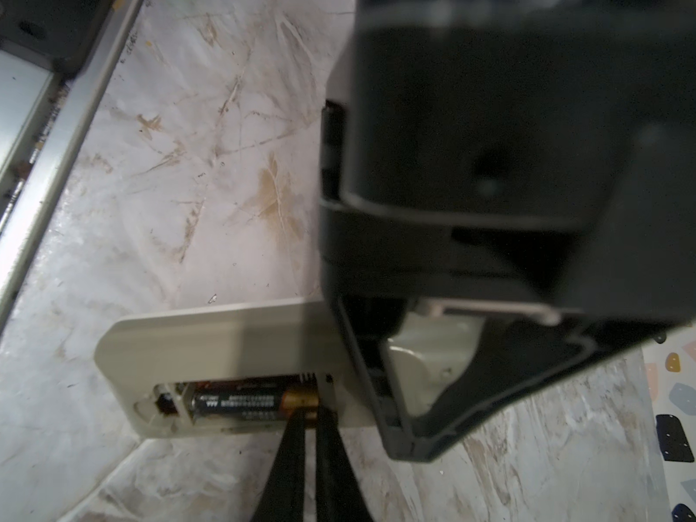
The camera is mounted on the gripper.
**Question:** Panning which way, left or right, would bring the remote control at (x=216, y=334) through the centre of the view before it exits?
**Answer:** Left

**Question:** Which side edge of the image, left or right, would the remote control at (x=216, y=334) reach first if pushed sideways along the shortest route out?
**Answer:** Left

